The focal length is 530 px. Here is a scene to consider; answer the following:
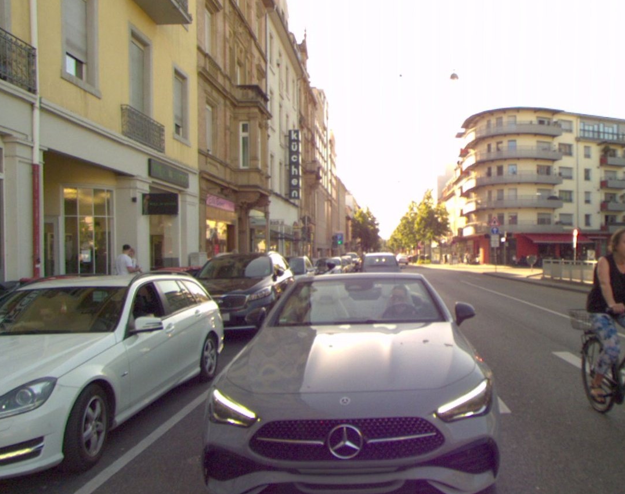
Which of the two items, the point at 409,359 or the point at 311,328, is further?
the point at 311,328

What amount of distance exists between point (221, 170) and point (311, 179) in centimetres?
2440

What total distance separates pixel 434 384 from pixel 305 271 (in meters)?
14.5

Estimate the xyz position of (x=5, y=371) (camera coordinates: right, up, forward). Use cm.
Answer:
(-226, -94, 434)

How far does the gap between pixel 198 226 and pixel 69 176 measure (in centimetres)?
583

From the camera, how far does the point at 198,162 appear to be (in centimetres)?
1997

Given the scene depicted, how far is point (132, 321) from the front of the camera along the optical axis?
5.92 meters

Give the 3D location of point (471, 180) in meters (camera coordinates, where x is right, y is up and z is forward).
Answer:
(19.68, 8.01, 62.47)

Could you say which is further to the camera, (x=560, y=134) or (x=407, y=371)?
(x=560, y=134)

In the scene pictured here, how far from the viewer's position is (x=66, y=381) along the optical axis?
167 inches

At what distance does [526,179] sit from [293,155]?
32.5m

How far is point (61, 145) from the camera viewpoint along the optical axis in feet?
39.3

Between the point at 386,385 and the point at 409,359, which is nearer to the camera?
the point at 386,385

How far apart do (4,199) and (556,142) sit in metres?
60.8

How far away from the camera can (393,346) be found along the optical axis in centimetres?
400

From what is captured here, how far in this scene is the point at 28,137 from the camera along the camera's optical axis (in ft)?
35.8

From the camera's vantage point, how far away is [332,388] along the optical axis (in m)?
3.20

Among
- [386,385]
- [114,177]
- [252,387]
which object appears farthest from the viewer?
[114,177]

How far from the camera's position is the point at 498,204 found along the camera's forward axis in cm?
5823

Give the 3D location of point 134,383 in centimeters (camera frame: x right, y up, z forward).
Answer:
(-152, -122, 492)

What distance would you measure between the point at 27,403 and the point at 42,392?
0.52 ft

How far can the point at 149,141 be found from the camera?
1599cm

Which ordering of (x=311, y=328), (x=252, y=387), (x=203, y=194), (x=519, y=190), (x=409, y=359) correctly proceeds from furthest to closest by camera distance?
(x=519, y=190) → (x=203, y=194) → (x=311, y=328) → (x=409, y=359) → (x=252, y=387)
